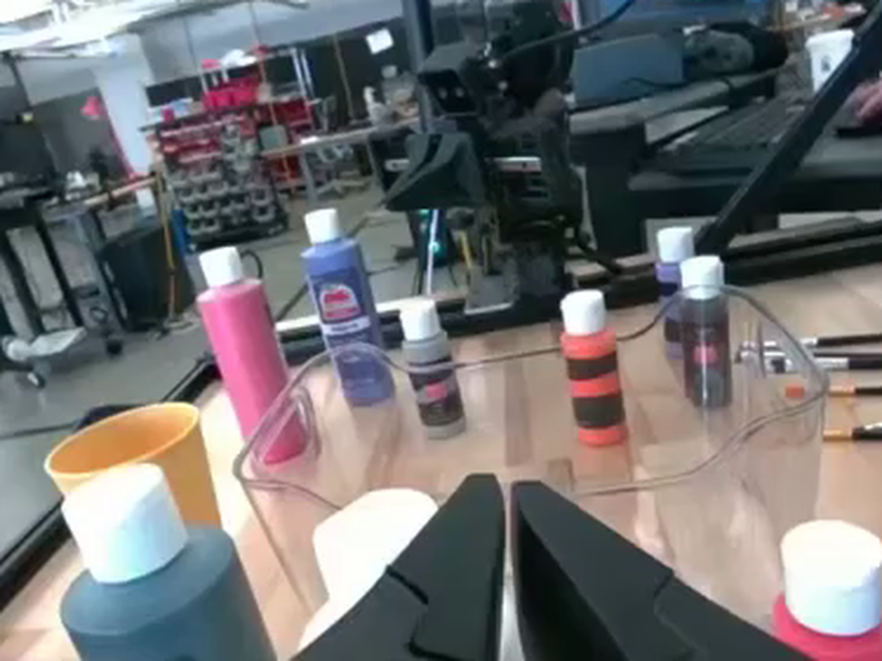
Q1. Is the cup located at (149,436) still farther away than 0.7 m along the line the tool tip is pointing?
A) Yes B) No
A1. B

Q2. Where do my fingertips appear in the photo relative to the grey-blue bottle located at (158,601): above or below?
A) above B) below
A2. A

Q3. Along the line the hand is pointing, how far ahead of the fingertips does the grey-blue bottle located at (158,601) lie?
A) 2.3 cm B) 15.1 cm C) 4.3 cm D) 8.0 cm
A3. D

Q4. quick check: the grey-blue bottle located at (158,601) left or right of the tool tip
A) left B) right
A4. A

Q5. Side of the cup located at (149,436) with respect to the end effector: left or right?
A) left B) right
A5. A

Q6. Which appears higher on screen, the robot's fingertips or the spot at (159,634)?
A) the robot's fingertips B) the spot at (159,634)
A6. A

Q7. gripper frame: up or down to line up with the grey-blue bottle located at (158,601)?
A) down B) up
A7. A

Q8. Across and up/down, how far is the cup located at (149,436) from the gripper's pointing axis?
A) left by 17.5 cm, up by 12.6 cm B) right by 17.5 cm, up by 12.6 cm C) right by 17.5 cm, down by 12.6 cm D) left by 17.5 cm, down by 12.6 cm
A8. D

